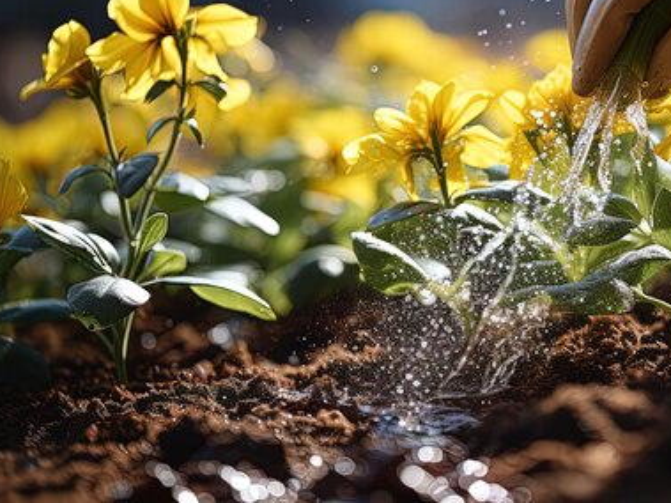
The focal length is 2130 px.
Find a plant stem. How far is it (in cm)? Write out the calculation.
Location: (161, 162)
Edges: (128, 277), (185, 45)
Span in the image = √((185 - 128)² + (277 - 45)²) = 239 px
Actual span ≈ 12.6 cm
Distance = focal length · actual span / span in the image = 2130 · 12.6 / 239 = 112.3 cm
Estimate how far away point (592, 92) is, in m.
1.09
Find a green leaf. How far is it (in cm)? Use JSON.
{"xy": [601, 284], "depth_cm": 101.5}
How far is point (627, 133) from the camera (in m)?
1.11
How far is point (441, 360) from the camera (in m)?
1.08
